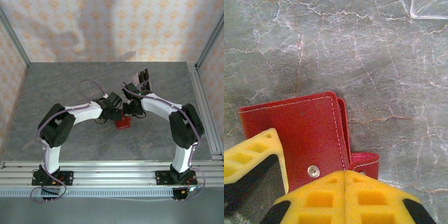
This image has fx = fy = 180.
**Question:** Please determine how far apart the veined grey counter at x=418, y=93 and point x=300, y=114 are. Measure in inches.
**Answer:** 3.1 in

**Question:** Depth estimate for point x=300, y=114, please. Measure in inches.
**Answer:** 4.8 in

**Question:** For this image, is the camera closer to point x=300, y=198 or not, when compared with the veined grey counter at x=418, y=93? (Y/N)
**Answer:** Y

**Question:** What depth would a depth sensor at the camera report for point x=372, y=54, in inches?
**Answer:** 4.6 in

